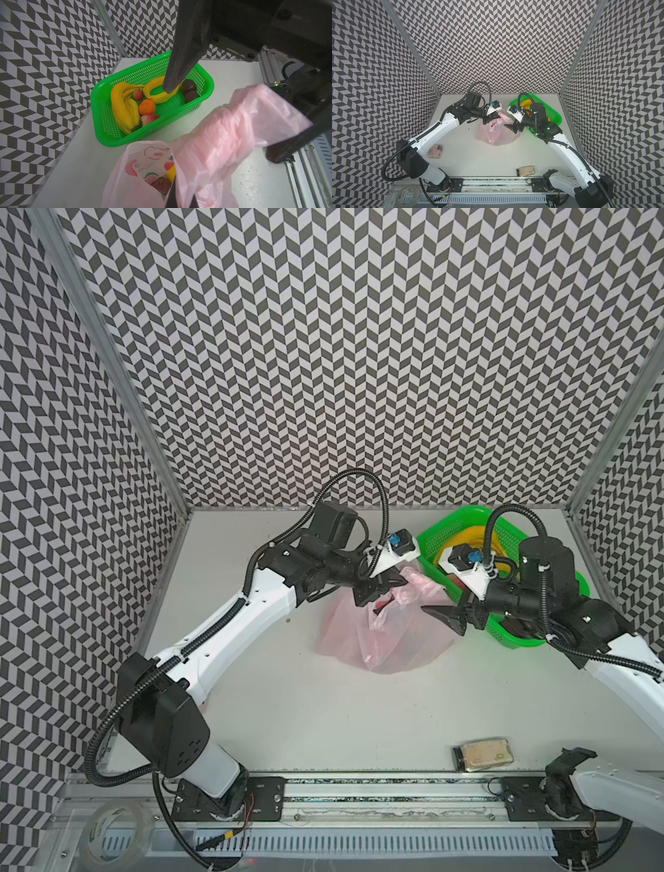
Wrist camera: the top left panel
How far forward until the jaws are level with the green basket at pixel x=100, y=93?
A. 0.33 m B. 0.21 m
A. 0.33 m
Give the horizontal offset in the image from the fingertips to the green basket at pixel x=100, y=93.
A. right by 0.27 m B. left by 0.27 m
B. left by 0.27 m
